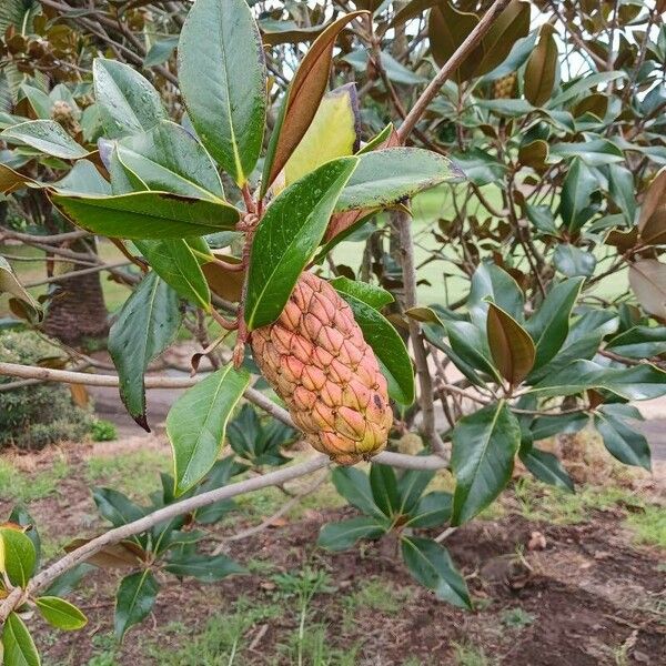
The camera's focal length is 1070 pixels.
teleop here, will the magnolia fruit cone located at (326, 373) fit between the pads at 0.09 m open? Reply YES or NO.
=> YES
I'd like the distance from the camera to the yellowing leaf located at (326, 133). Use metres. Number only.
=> 0.690
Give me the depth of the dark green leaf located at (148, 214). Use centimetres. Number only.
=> 58.9
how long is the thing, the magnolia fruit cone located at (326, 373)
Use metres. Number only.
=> 0.109
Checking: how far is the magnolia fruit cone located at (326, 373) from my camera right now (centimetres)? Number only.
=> 64.8
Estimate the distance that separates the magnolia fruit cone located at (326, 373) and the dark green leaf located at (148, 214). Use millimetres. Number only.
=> 146
